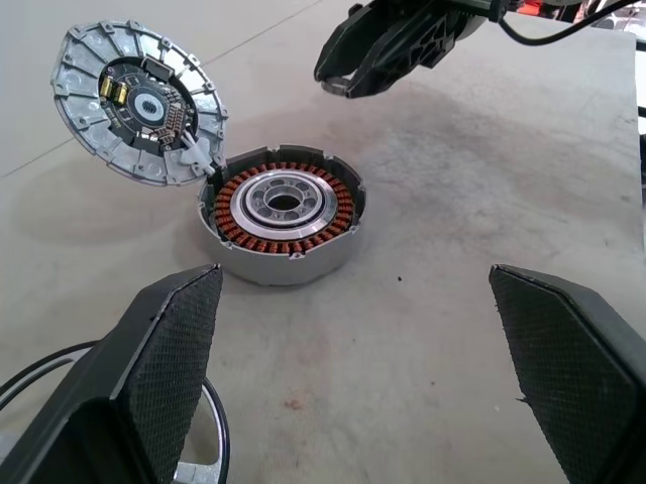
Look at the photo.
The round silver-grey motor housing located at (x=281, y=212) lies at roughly 22 cm from the camera.
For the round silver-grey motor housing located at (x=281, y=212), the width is 9 cm.
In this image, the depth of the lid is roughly 21 cm.
